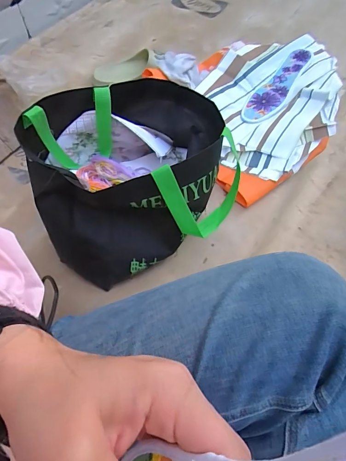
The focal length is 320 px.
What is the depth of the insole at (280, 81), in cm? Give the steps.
Endpoints: (310, 52), (246, 122)
Actual span ≈ 20.8 cm
Apparent span = √((310 - 246)² + (122 - 52)²) = 95 px
Distance from the camera = focal length · actual span / apparent span = 320 · 20.8 / 95 = 70.1 cm
